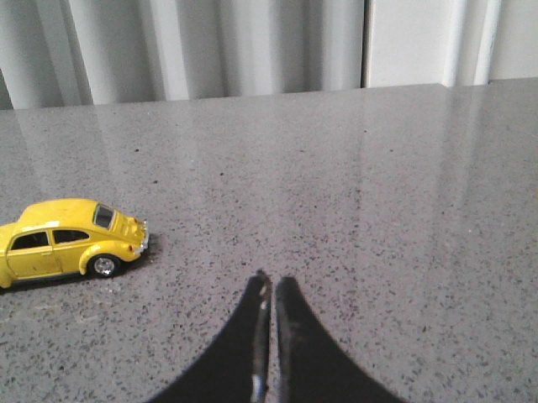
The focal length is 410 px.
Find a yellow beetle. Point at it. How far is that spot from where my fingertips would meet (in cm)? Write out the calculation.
Where the fingertips would meet: pixel (274, 304), depth ≈ 11.7 cm
Yellow beetle: pixel (60, 237), depth ≈ 24.3 cm
Forward = object depth - fingertip depth = 24.3 - 11.7 = 12.6 cm
Right of the fingertips ≈ -12.4 cm
Down from the fingertips ≈ -0.6 cm
Straight-line distance = √(forward² + right² + down²) = √(12.6² + (-12.4)² + (-0.6)²) = 17.7 cm
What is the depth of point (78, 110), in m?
0.62
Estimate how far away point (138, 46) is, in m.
0.62
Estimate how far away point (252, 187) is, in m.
0.36
